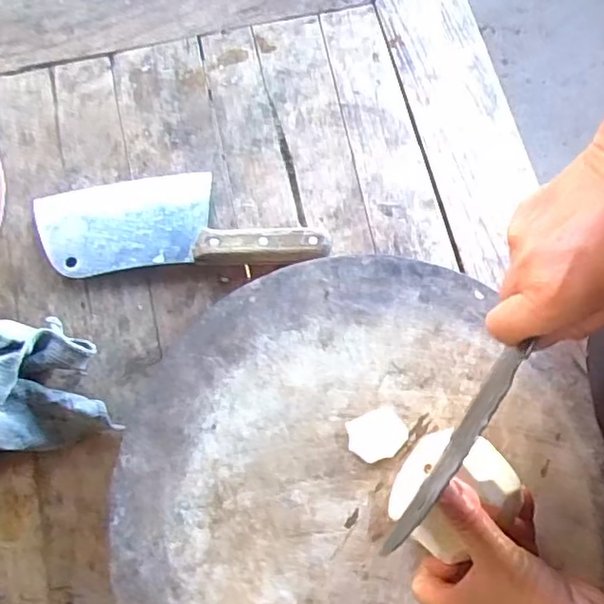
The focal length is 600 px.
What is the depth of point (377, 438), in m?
0.402
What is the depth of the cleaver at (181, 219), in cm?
47.0
